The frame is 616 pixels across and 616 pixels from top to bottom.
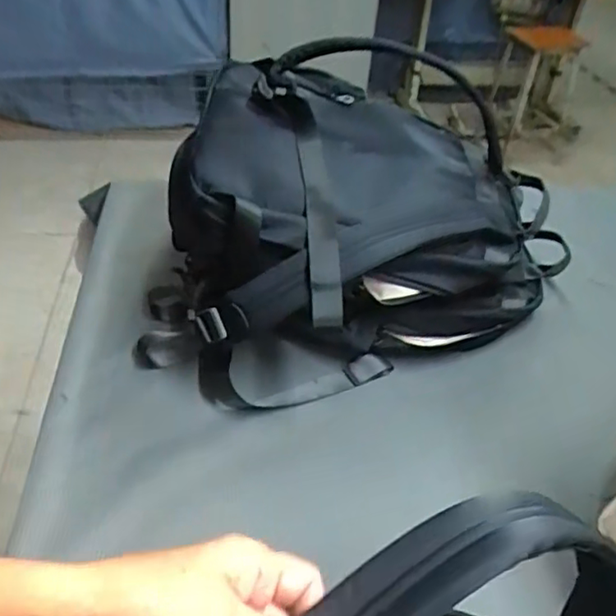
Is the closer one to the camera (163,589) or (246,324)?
(163,589)

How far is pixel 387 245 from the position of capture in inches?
22.16

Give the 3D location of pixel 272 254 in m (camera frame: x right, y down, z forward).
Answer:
(-0.032, -0.049, 0.553)

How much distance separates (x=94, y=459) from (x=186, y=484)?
3.26 inches

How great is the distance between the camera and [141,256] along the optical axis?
79.7 cm

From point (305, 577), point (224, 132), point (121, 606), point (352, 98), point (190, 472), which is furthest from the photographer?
point (352, 98)

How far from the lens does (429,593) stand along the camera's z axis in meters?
0.256

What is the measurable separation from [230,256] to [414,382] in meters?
0.224

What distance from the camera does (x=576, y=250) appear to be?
0.829 meters

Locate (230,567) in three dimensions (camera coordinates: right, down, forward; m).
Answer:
(-0.034, 0.113, 0.265)

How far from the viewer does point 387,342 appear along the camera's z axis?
0.626 metres

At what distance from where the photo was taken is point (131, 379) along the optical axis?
1.996 ft

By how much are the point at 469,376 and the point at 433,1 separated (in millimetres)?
2371

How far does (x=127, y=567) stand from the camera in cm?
25.7

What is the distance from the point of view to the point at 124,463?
0.528m

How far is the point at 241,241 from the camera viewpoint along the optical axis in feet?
1.788

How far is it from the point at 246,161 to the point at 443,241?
203 mm

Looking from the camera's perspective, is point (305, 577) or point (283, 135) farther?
point (283, 135)

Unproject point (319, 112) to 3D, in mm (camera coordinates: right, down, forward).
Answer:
(13, -219, 684)

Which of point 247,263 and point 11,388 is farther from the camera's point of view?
point 11,388

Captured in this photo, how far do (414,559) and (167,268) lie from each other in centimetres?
47.9

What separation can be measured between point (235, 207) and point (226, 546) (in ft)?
1.001

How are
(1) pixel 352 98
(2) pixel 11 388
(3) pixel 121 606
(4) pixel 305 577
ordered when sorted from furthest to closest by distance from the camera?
(2) pixel 11 388
(1) pixel 352 98
(4) pixel 305 577
(3) pixel 121 606
